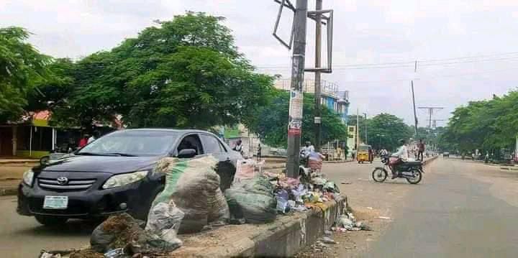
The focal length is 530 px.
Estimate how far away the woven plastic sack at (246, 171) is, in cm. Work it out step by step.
Opposite edges: (240, 159), (239, 181)
True span: about 30.5 cm
Span in the image = sqrt((240 - 239)^2 + (181 - 159)^2) = 22 px
Depth = focal length * true span / span in the image = 530 * 30.5 / 22 = 734.8 cm
